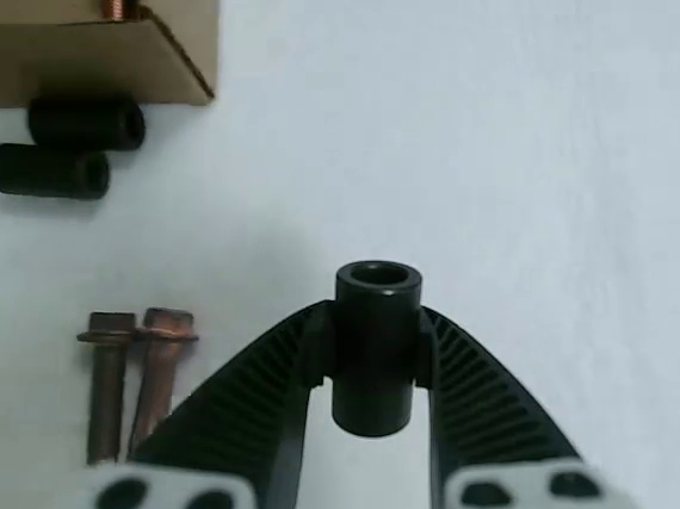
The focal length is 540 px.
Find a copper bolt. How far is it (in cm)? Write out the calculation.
Pixel: (110, 329)
Endpoints: (90, 464), (109, 314)
Apparent size = sqrt((109 - 90)^2 + (464 - 314)^2) = 151 px
Real size: about 4.7 cm
Depth = focal length * real size / apparent size = 540 * 4.7 / 151 = 16.8 cm
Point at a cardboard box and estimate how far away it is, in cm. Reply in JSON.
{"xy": [60, 49], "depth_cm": 16.2}
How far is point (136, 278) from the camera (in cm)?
19.0
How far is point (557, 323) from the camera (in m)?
0.185
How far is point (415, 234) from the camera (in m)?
0.192
